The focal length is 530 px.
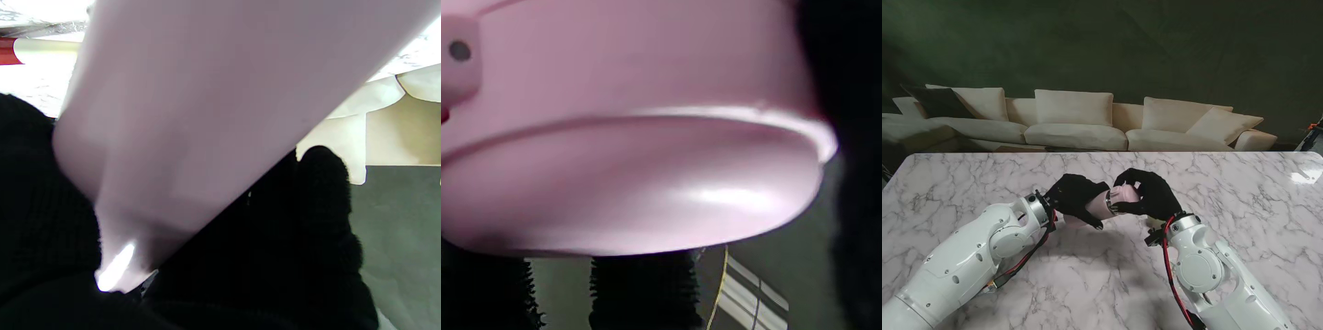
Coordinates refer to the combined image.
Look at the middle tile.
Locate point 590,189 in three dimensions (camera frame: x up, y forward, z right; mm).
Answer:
(-3, 74, -10)

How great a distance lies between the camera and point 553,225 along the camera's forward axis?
78 mm

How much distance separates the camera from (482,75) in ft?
0.233

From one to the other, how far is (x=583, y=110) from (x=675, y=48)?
0.049 ft

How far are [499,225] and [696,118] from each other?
0.032m

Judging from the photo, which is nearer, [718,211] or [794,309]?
[718,211]

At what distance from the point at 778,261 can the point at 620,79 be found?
916 millimetres

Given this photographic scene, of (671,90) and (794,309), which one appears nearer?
(671,90)

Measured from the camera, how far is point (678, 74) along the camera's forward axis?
0.238 ft

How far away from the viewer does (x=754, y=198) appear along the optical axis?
8.5 centimetres

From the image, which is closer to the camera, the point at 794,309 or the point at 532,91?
the point at 532,91

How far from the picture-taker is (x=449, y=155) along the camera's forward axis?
0.237 feet

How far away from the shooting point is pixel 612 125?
2.80 inches

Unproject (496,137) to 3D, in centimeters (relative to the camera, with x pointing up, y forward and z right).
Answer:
(0.4, 7.0, -2.2)

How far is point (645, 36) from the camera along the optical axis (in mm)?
72

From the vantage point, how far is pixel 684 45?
7.4 cm
